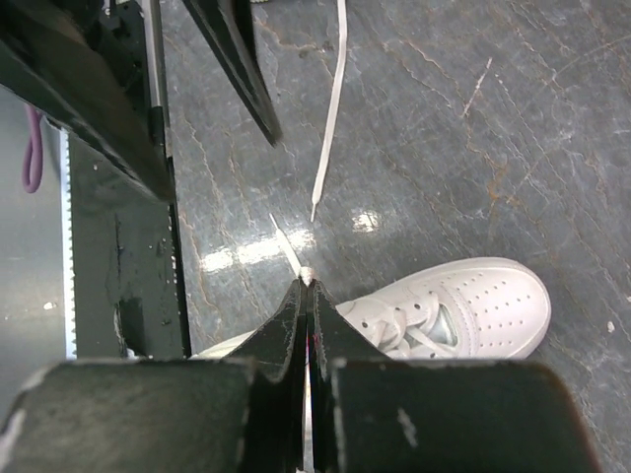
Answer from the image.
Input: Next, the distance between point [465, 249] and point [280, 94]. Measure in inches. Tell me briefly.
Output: Around 9.4 in, point to point.
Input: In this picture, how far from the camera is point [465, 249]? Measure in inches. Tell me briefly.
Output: 13.0 in from the camera.
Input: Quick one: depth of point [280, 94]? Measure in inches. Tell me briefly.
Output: About 15.7 in from the camera.
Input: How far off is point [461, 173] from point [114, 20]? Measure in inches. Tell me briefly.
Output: About 17.0 in, straight-line.
